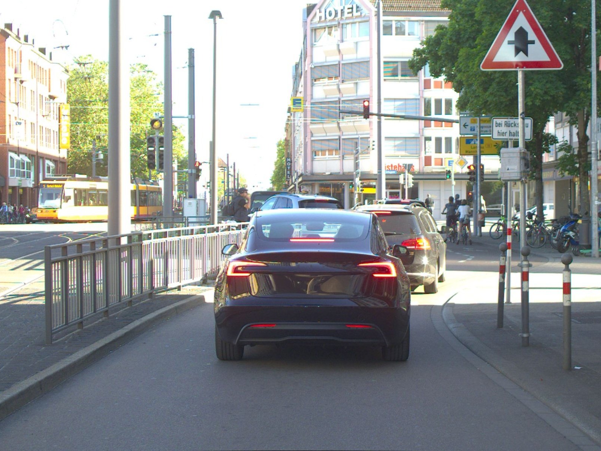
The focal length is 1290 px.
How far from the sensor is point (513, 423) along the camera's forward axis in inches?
351

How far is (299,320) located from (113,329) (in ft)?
11.4

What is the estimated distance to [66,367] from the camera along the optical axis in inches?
430

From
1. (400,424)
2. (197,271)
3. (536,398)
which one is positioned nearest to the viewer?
(400,424)

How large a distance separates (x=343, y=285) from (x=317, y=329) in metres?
0.45

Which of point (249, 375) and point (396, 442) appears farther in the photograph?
point (249, 375)

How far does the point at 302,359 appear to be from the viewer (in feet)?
39.6

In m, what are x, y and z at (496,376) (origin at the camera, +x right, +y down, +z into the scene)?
(1.73, 1.32, 11.42)

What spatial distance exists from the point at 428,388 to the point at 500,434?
2.11m

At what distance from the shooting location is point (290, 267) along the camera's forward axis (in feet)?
36.9

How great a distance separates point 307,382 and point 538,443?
10.2ft

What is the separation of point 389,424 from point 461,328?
6612 mm

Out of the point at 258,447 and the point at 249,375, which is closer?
the point at 258,447

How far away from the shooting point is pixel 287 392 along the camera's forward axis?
10.4 meters

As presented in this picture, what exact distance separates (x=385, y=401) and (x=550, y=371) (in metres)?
1.96

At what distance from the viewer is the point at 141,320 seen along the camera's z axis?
15.0m

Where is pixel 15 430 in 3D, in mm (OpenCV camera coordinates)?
(-1906, 1365, 8612)

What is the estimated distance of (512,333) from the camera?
46.7 ft

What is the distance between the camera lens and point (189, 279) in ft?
63.8

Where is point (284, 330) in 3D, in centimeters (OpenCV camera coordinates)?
(-14, 92, 1134)

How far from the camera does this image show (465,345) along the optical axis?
1362 centimetres

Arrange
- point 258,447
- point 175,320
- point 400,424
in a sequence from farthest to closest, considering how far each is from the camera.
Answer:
point 175,320 > point 400,424 > point 258,447

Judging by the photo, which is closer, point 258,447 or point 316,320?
point 258,447
